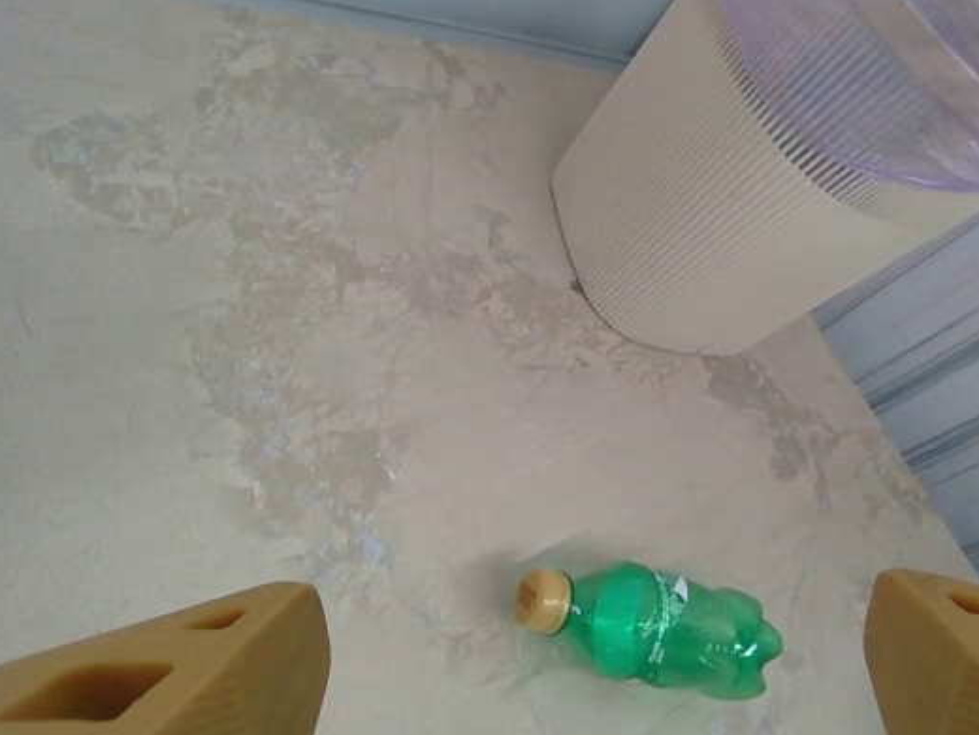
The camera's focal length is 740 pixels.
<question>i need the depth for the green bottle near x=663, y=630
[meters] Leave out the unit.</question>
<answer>0.380</answer>
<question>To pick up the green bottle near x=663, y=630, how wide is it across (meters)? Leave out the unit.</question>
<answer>0.054</answer>
